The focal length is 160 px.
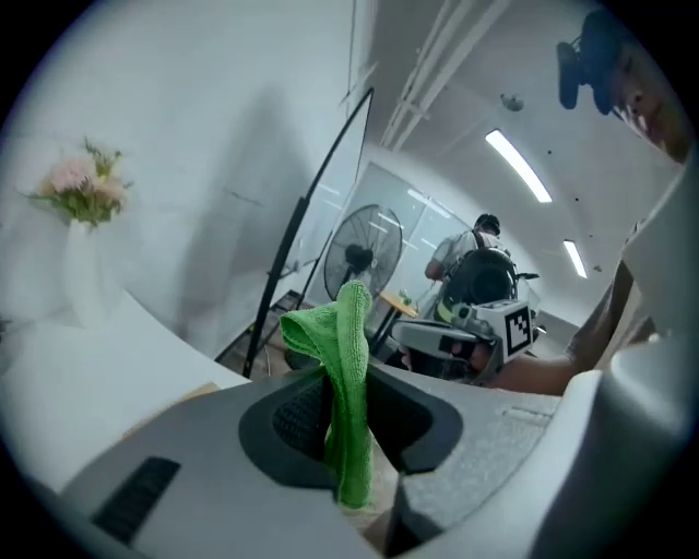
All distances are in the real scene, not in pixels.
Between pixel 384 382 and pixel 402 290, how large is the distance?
215.4cm

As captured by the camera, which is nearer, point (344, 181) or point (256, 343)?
point (256, 343)

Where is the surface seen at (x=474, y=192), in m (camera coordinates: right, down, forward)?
(2.389, -1.677, 2.460)

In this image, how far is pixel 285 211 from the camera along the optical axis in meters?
1.138

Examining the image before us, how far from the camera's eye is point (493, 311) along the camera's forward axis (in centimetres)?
16.9

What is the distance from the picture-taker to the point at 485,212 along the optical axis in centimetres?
254.6

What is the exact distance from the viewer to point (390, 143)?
7.146 ft

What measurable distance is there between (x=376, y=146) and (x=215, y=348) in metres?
3.309

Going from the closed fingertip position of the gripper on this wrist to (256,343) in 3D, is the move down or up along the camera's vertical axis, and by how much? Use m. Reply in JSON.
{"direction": "down", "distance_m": 0.224}

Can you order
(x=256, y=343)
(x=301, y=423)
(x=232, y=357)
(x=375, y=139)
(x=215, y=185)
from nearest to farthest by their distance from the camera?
1. (x=301, y=423)
2. (x=215, y=185)
3. (x=256, y=343)
4. (x=232, y=357)
5. (x=375, y=139)

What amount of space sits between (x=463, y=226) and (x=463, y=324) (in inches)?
128.98

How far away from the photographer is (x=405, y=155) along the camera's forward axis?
2.325 meters

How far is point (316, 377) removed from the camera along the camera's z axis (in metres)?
0.084

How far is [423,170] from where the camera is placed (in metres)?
2.392

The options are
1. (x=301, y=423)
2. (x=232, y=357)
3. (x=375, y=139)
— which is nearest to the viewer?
(x=301, y=423)

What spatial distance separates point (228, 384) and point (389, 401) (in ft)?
1.072

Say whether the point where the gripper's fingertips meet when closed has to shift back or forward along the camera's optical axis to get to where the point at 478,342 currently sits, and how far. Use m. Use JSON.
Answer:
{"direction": "forward", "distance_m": 0.050}

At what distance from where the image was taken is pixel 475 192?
8.073 ft

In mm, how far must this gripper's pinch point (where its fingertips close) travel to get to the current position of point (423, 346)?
107

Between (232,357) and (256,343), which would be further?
(232,357)

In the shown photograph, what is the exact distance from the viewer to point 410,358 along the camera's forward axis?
0.206m

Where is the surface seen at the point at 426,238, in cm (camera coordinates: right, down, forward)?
(133.5, -72.6, 262.8)

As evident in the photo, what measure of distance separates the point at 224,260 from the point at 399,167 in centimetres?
286.2

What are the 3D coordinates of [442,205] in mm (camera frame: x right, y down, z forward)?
(1655, -1321, 2523)

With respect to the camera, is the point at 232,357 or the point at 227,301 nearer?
the point at 227,301

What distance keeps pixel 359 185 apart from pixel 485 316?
2751 millimetres

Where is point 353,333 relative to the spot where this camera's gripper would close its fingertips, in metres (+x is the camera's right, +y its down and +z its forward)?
(-0.005, -0.021, -0.012)
